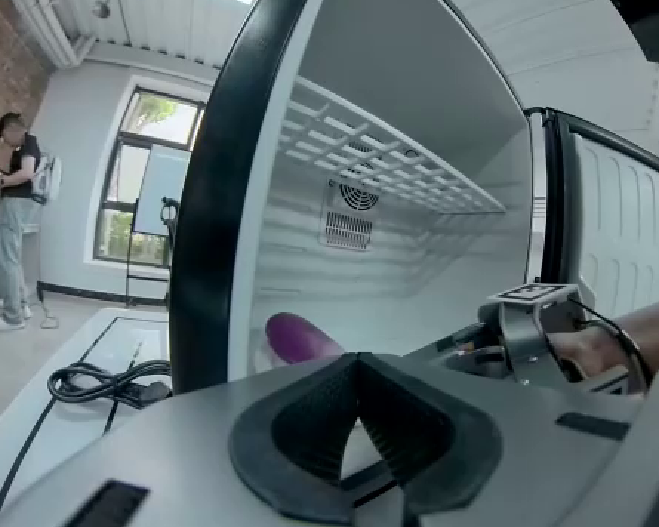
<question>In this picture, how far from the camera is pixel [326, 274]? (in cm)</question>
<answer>The camera is 35.0 cm from pixel [326, 274].</answer>
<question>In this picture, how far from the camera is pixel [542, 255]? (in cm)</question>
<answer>The camera is 24.9 cm from pixel [542, 255].</answer>
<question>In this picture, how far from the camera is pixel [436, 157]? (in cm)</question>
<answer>The camera is 18.6 cm from pixel [436, 157].</answer>
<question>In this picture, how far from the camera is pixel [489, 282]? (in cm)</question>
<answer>The camera is 31.7 cm from pixel [489, 282].</answer>
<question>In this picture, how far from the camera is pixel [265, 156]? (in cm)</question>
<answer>The camera is 7.8 cm from pixel [265, 156].</answer>
